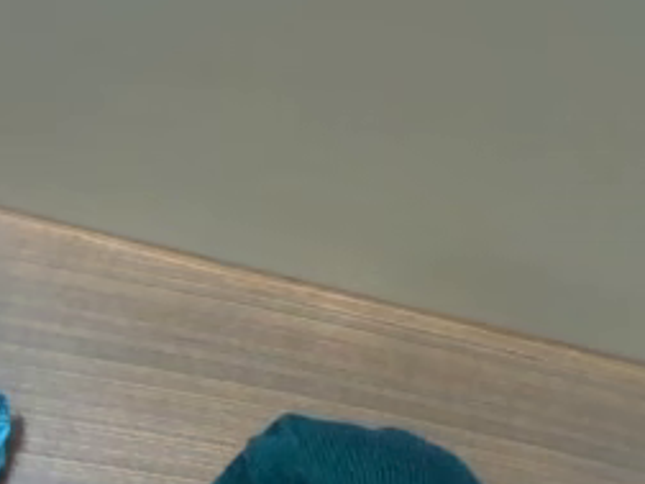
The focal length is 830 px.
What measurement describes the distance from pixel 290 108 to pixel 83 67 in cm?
12.8

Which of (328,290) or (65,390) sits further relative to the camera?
(328,290)

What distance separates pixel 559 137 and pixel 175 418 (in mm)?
301

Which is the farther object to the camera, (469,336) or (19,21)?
(469,336)

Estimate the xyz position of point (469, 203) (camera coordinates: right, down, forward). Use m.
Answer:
(0.099, -0.026, 0.550)

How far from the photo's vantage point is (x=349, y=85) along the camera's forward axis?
1.613 ft

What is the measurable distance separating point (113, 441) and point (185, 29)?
0.26 m

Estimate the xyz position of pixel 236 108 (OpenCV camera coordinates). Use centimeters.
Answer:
(-5.2, -8.3, 52.0)

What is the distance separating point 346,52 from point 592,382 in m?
0.33

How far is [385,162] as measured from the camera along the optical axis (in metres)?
0.53

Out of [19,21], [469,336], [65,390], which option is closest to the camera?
[19,21]

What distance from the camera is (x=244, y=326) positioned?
23.78 inches

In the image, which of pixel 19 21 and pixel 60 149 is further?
pixel 60 149

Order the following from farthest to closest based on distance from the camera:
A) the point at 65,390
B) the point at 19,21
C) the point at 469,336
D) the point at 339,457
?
the point at 469,336 > the point at 65,390 > the point at 19,21 > the point at 339,457

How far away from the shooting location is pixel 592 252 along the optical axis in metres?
0.57

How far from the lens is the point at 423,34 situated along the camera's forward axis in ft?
1.50

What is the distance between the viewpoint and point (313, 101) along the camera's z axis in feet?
1.66

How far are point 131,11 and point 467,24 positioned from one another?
18.9 cm

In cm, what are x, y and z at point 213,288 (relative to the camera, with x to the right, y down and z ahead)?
(-7.9, 3.4, 62.1)

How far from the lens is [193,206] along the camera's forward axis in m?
0.59

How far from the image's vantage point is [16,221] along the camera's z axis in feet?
2.04

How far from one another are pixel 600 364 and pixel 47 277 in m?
0.42

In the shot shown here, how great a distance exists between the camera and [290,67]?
0.49 metres
